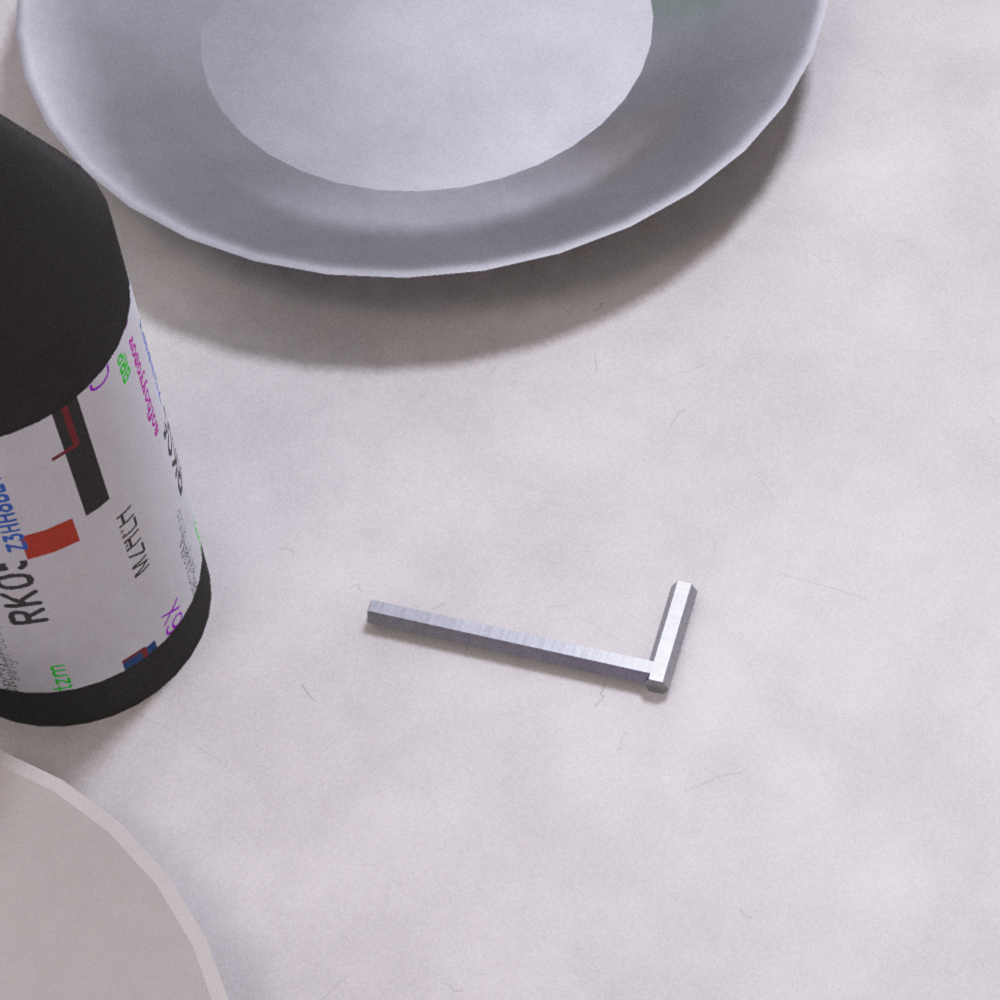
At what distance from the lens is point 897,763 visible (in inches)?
20.37

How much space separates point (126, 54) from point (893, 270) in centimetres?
21.2

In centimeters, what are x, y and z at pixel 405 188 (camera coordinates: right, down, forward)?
(-2.4, -8.0, 61.7)

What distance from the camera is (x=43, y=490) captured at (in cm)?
46.6

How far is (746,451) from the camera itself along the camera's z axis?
56.8 cm

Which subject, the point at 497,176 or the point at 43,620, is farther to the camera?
the point at 497,176

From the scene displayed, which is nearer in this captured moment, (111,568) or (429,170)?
(111,568)

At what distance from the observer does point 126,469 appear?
18.94 inches

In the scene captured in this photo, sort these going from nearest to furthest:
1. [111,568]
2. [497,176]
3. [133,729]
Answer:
[111,568] < [133,729] < [497,176]

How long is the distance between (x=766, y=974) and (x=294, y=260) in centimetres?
20.6

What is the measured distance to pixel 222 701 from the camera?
53.6 cm

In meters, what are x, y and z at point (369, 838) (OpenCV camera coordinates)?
(-0.028, 0.073, 0.514)

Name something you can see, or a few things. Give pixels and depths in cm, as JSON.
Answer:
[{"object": "hex key", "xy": [556, 650], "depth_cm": 53.2}]

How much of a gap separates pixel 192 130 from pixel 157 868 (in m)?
0.223

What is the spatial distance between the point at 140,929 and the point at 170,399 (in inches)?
6.01

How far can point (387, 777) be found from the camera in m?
0.522

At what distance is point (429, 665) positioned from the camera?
538 mm

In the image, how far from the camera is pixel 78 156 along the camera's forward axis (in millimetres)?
603
